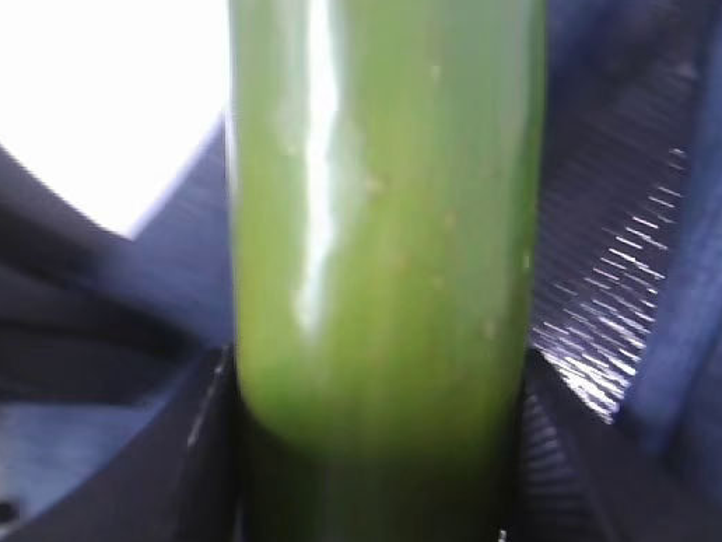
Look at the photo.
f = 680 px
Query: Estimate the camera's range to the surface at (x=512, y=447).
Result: 0.098 m
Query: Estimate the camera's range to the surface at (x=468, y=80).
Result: 0.082 m
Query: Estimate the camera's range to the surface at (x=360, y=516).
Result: 0.096 m
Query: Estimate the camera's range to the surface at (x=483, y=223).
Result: 0.088 m
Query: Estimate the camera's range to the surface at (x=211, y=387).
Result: 0.099 m
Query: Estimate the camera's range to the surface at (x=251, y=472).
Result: 0.100 m
